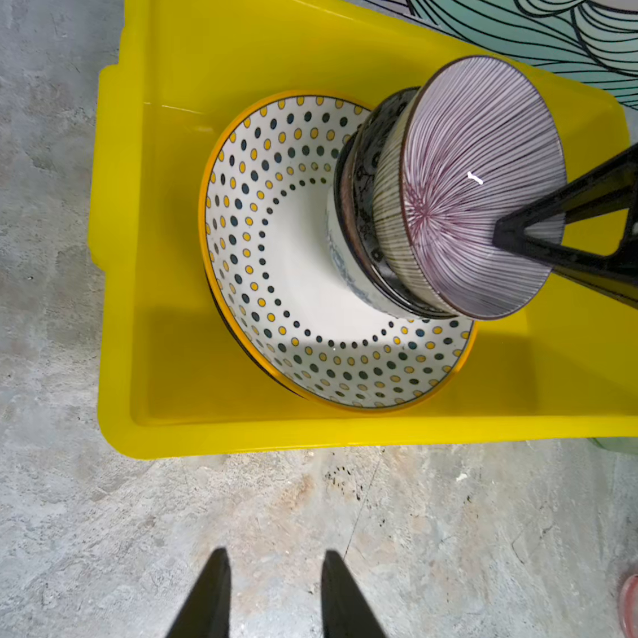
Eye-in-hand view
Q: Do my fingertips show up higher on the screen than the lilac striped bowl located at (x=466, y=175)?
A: Nope
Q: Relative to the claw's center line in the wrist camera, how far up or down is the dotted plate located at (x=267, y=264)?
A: 2.3 cm up
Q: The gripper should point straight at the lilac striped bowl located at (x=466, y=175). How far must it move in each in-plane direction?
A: 10.6 cm right and 7.4 cm up
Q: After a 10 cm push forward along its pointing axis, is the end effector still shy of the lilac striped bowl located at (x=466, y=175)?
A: Yep
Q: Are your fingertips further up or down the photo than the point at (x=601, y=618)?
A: Up
